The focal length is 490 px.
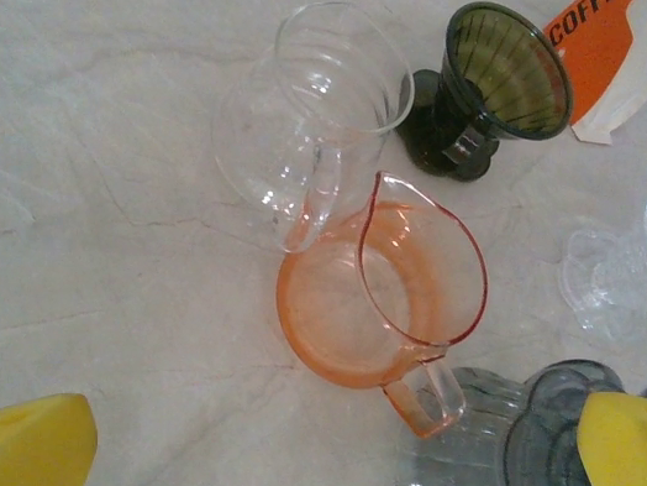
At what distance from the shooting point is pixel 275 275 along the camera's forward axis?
29.5 centimetres

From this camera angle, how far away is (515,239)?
38.3 centimetres

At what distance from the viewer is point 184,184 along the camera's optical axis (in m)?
0.29

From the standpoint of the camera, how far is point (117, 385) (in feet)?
0.80

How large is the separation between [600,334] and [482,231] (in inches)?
5.19

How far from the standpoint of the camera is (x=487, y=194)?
386 mm

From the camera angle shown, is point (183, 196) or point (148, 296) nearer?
point (148, 296)

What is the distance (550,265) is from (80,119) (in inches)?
13.91

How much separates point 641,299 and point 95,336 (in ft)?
1.40

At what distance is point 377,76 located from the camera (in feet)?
1.23

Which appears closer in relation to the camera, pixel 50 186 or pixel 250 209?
pixel 50 186

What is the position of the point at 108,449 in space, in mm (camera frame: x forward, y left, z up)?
(233, 103, -99)

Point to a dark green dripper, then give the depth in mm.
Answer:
(505,74), 361 mm

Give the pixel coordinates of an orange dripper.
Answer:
[375, 297]

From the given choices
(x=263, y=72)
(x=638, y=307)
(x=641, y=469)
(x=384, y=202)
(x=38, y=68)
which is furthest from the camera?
(x=638, y=307)

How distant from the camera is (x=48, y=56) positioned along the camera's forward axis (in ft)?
0.93

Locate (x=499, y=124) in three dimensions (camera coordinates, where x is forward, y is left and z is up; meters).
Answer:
(0.294, -0.108, 0.073)

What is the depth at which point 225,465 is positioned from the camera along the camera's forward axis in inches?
9.88

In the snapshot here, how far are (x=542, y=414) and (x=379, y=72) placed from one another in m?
0.27

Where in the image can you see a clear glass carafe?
(303, 110)
